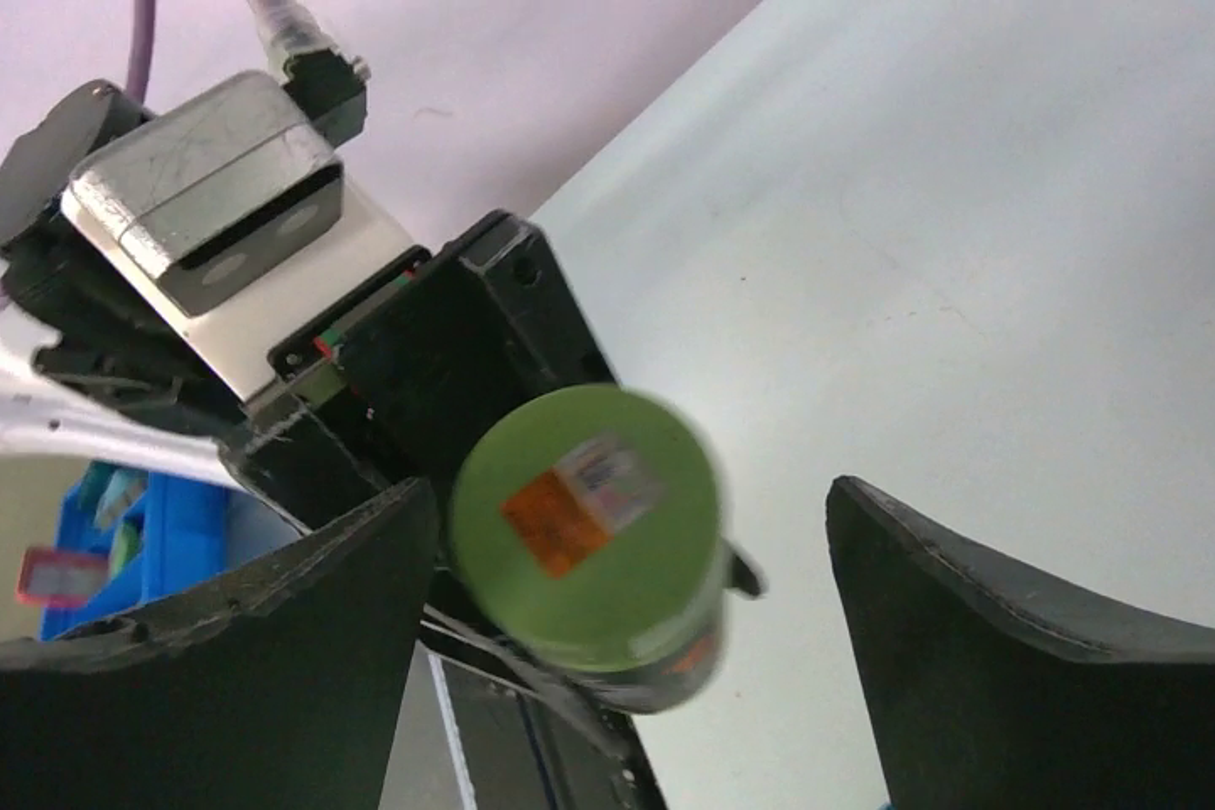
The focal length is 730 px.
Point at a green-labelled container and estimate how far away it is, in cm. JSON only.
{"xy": [584, 513], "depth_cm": 13.0}
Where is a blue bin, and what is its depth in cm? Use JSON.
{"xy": [178, 510], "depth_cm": 76.8}
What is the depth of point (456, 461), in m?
0.22
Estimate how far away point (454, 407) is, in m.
0.21
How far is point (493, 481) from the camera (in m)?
0.14
